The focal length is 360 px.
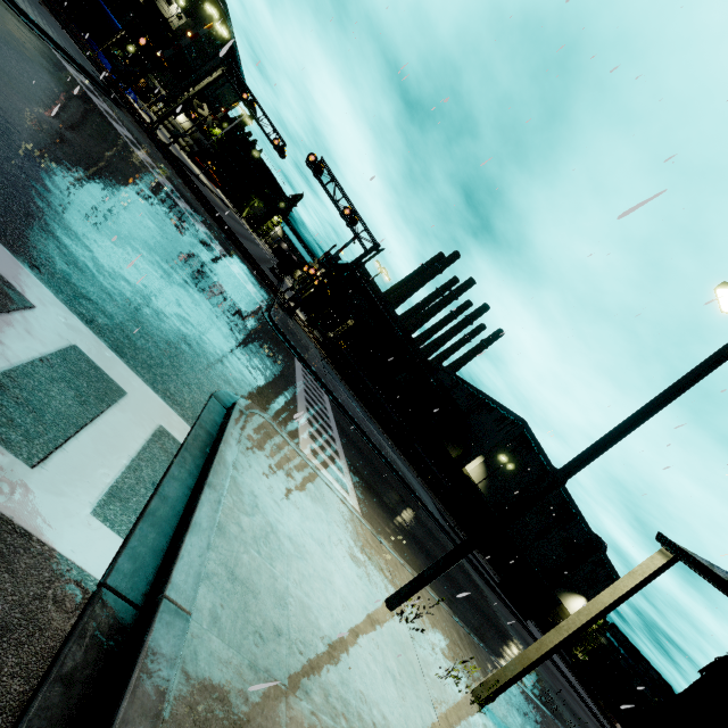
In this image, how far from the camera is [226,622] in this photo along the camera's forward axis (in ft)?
11.1

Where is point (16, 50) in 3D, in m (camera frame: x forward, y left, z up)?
(11.00, 10.50, 9.47)

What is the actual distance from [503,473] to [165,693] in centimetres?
5738

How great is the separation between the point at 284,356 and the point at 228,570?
13.2m

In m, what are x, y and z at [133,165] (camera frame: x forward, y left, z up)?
(15.12, 9.57, 8.25)

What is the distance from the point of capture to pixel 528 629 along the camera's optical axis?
3150 centimetres

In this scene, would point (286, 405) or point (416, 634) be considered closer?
point (416, 634)

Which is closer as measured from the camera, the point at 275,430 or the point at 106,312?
the point at 106,312

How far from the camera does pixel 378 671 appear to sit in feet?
16.9

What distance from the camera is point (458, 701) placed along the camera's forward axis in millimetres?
6996

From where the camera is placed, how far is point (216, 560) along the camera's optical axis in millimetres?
3791

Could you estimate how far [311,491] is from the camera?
24.5ft

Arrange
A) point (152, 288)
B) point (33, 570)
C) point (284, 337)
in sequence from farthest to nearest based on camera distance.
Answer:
point (284, 337) > point (152, 288) > point (33, 570)

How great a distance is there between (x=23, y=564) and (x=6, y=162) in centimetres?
685

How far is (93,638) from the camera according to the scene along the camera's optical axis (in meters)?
2.53

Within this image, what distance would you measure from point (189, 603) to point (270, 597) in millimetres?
1264

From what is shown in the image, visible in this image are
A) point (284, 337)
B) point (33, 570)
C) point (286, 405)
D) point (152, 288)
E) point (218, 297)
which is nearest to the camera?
point (33, 570)

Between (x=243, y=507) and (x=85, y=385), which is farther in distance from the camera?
(x=243, y=507)

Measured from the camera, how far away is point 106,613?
2711 millimetres

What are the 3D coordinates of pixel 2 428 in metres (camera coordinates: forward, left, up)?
(3.03, 3.00, -0.53)

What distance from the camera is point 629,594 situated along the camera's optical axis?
25.5ft

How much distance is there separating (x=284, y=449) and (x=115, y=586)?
486cm

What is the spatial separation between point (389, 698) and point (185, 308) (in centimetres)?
863
